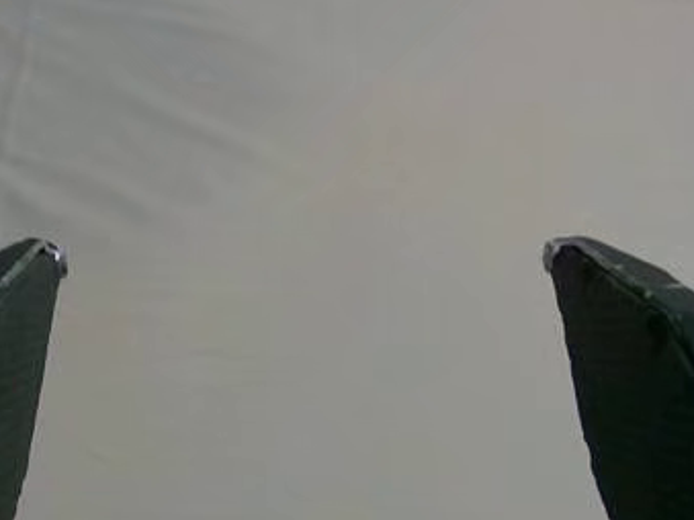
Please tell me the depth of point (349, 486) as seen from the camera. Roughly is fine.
42 centimetres
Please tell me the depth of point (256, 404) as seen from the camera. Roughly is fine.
44 centimetres
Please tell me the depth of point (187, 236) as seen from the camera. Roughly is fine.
52 centimetres
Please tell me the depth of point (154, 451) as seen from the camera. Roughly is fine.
41 centimetres
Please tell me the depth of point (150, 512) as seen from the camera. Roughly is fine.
39 centimetres
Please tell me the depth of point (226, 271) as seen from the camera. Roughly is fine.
50 centimetres
